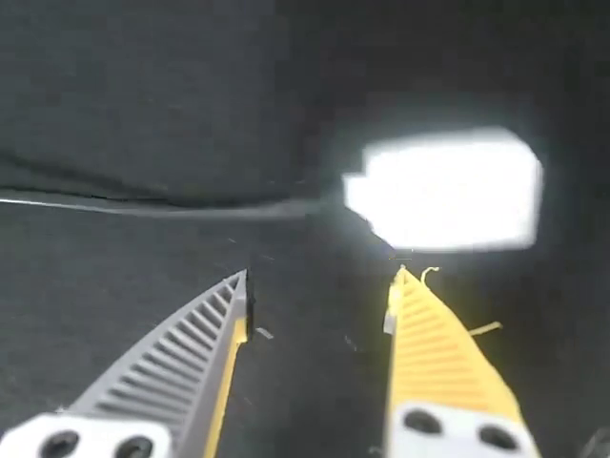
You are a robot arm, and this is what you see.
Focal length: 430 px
### Range to the surface at (339,253) in millimeters?
~170 millimeters.

### How far away from the viewer does the surface at (141,203) sit in millimeters?
~159 millimeters.

### Say whether the surface at (573,348) sits closer to the lens than the surface at (213,150) does. Yes or no?
No.

